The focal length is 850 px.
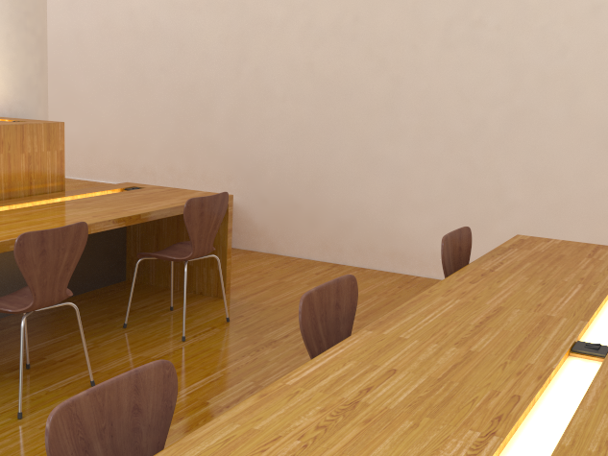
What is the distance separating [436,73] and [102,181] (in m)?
2.88

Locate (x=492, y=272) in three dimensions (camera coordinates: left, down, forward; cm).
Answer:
(-69, 16, 316)

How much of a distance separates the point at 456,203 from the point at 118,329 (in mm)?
2418

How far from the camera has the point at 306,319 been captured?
92.2 inches

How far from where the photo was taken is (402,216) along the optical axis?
5.72 metres

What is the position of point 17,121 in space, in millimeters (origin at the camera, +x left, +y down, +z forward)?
(1565, -584, 4597)

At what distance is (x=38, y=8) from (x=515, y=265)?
10.5 ft

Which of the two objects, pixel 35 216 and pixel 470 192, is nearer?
pixel 35 216

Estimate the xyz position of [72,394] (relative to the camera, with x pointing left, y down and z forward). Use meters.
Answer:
(0.93, 0.67, 3.35)

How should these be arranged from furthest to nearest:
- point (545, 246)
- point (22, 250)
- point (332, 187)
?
point (332, 187), point (545, 246), point (22, 250)

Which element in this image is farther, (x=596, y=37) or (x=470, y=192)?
(x=470, y=192)

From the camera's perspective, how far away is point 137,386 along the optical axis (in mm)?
1688

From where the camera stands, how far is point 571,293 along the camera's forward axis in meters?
2.90

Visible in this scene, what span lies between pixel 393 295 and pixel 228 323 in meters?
1.21

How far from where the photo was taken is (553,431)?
179 cm

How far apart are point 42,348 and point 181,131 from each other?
2.88 meters

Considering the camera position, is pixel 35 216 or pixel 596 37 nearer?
pixel 35 216

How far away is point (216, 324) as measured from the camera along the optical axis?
14.4 feet

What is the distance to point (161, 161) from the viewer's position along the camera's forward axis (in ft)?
21.5

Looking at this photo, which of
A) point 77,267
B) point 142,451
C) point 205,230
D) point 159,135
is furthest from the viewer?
point 159,135

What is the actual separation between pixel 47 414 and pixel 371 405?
1.76 m

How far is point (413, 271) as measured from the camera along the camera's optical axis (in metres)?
5.74

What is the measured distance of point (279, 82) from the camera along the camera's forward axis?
600 centimetres
